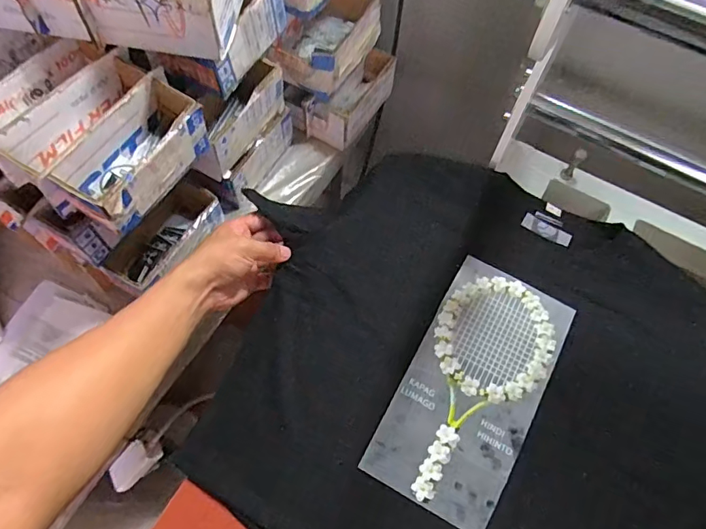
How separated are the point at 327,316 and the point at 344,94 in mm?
435

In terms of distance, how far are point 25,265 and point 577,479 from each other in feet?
2.405

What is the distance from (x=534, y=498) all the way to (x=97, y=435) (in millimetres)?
372

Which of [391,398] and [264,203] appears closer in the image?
[391,398]

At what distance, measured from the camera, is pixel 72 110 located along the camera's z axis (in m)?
0.512

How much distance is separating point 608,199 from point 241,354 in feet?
1.943

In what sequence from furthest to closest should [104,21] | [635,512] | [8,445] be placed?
1. [104,21]
2. [635,512]
3. [8,445]

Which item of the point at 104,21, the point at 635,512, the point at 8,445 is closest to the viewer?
the point at 8,445

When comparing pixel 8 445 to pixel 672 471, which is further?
pixel 672 471

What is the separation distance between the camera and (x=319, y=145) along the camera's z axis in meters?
0.770

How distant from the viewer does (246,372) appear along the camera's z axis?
47.8cm

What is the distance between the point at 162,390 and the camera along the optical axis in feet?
1.986

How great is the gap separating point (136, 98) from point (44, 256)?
0.314m

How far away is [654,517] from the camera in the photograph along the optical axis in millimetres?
429

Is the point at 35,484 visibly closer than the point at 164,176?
Yes

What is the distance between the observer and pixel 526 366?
49.3cm

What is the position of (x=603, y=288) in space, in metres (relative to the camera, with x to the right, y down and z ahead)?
(0.283, 0.028, 0.545)

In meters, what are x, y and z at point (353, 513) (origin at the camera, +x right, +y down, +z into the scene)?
(0.000, 0.222, 0.428)

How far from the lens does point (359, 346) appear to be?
49.4 cm

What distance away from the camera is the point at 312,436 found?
0.456 m

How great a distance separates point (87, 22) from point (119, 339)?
13.02 inches

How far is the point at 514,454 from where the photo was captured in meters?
0.454

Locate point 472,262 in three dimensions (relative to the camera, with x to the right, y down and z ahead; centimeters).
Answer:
(13.5, -0.2, 54.1)
